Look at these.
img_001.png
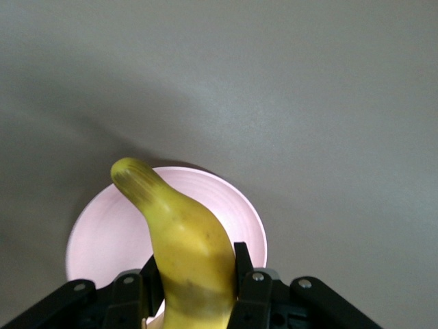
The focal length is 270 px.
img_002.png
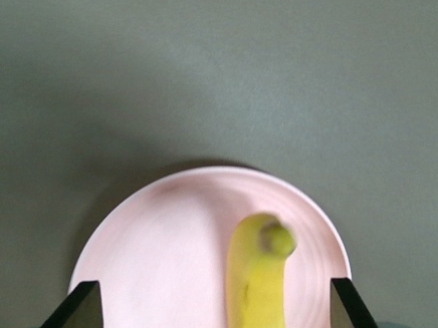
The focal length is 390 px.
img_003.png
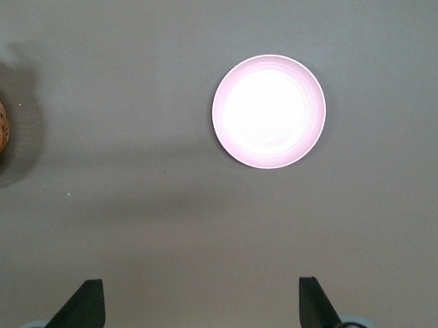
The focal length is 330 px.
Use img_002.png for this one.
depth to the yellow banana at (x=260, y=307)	9.4 inches
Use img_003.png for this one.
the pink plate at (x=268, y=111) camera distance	23.1 inches
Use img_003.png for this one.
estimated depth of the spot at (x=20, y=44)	22.9 inches
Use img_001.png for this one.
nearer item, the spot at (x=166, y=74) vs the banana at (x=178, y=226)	The banana at (x=178, y=226)
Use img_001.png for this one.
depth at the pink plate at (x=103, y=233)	10.1 inches
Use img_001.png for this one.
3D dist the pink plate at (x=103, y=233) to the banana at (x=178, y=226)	6.8 inches
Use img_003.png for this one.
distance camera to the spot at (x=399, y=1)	21.8 inches
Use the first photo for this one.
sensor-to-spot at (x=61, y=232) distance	10.1 inches
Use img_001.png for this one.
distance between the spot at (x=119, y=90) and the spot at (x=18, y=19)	3.8 inches
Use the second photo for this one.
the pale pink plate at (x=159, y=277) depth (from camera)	11.2 inches
